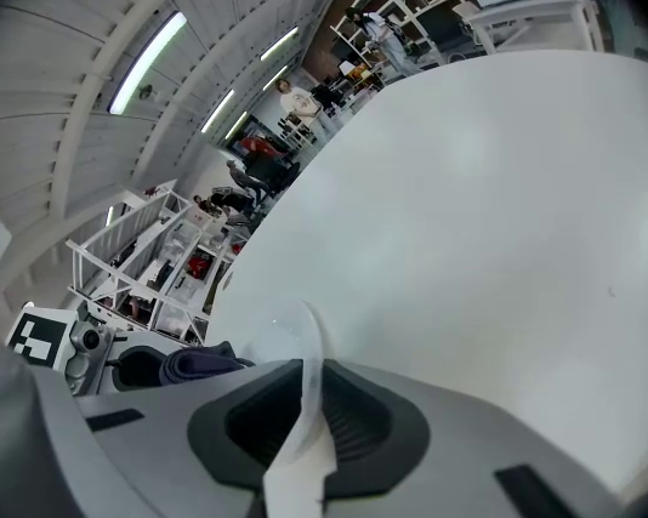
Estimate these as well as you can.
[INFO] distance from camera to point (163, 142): 100.8 in
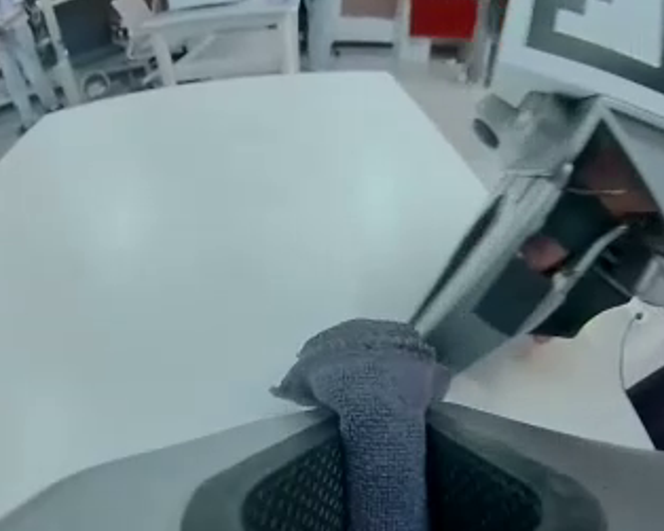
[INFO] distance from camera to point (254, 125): 14.7 in
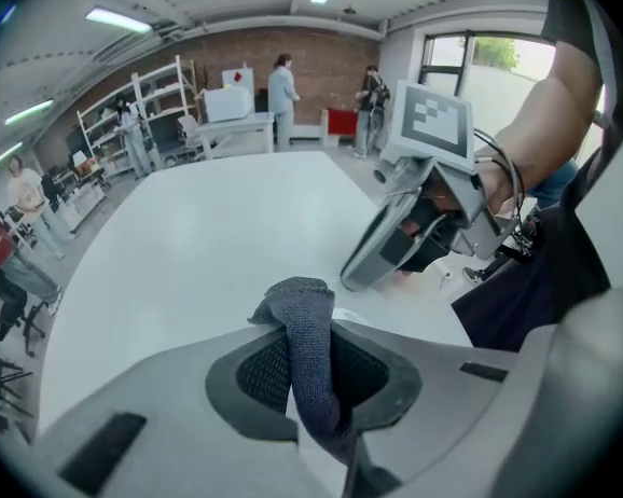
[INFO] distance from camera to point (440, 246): 6.0 in
